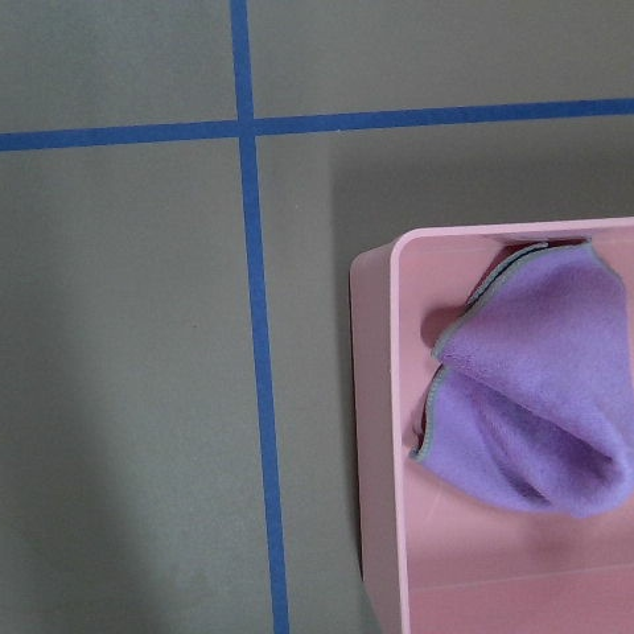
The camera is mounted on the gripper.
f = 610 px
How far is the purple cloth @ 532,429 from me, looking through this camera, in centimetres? 36.6 centimetres
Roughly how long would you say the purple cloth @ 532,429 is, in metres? 0.164 metres
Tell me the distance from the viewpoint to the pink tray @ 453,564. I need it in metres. 0.401 metres
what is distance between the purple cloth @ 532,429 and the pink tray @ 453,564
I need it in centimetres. 10.7 centimetres
